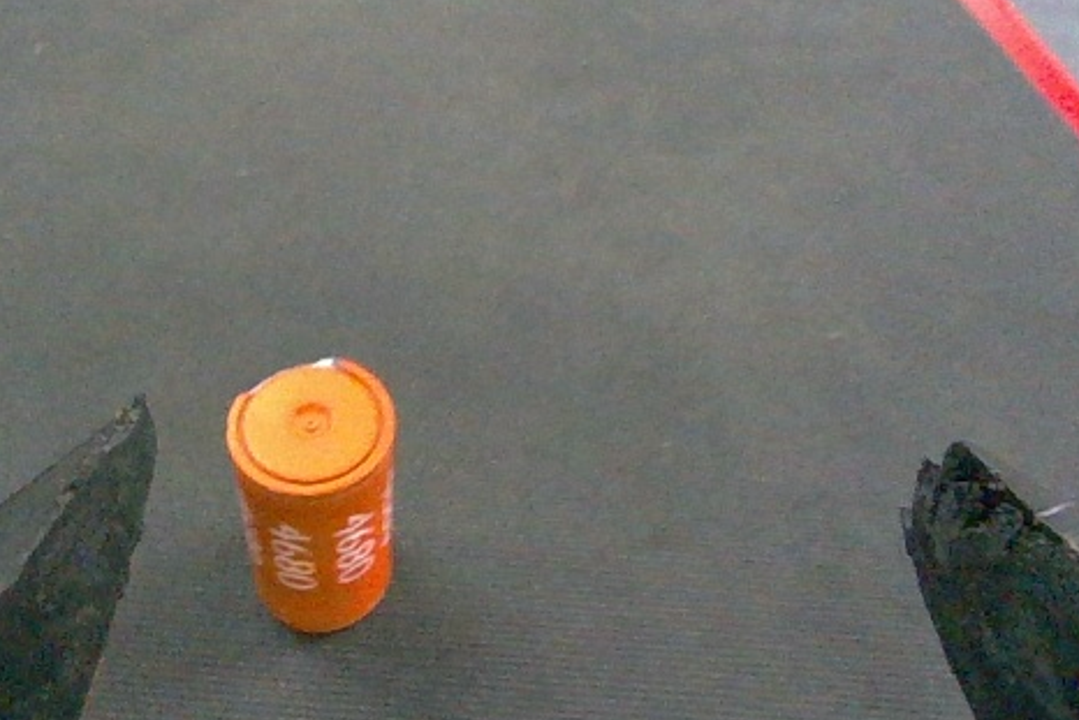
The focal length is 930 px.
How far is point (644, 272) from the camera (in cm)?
43.1
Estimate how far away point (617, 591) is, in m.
0.305
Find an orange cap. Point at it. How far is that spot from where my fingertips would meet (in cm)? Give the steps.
Where the fingertips would meet: at (505, 445), depth ≈ 10.1 cm
Orange cap: at (309, 438), depth ≈ 25.1 cm
Ahead = object depth − fingertip depth = 25.1 − 10.1 = 15.0 cm
Right of the fingertips ≈ -3.9 cm
Down from the fingertips ≈ 3.2 cm
Distance = √(ahead² + right² + down²) = √(15.0² + (-3.9)² + 3.2²) = 15.8 cm
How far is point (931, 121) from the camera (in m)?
0.551
